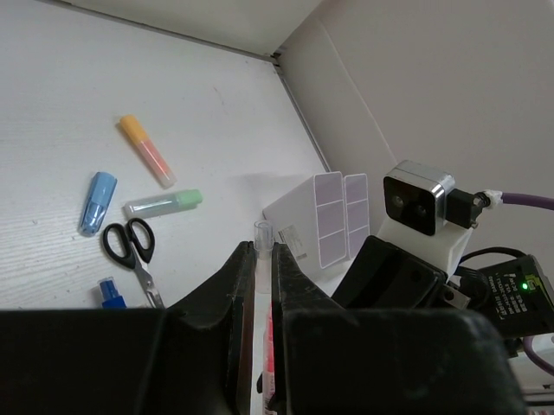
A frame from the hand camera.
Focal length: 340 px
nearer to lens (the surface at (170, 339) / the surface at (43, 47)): the surface at (170, 339)
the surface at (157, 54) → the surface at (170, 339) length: 26.8 in
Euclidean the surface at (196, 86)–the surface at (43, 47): 9.9 in
